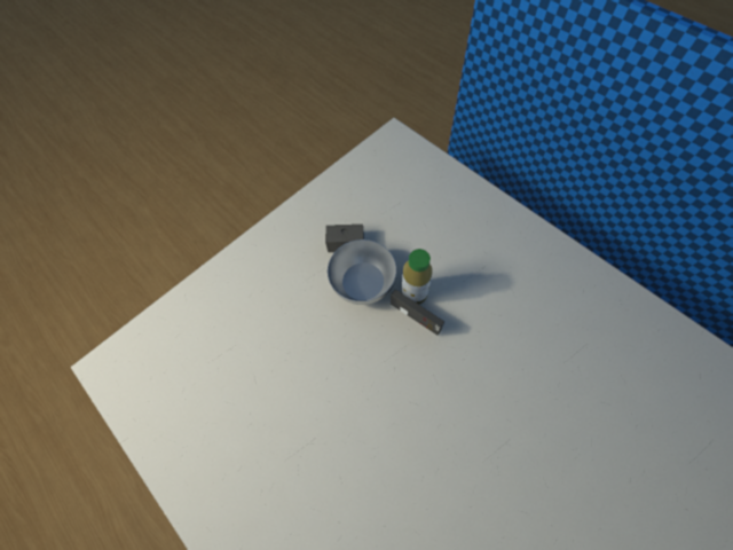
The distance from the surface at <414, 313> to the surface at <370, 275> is 4.1 in.
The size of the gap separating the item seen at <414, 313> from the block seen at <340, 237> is 4.1 in.
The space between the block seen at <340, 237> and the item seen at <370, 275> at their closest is 0.3 in.
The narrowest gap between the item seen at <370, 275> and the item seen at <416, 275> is 0.4 in.
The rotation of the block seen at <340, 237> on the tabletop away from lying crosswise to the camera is 1°.
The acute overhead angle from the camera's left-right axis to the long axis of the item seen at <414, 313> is 37°.
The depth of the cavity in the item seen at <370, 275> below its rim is 1.7 in.
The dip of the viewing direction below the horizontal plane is 64°.
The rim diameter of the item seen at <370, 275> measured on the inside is 4.2 in.
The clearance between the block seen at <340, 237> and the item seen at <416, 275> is 3.7 in.
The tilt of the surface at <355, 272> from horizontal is 1°.
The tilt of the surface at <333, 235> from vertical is 89°.
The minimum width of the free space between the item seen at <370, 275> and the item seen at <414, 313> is 0.2 in.
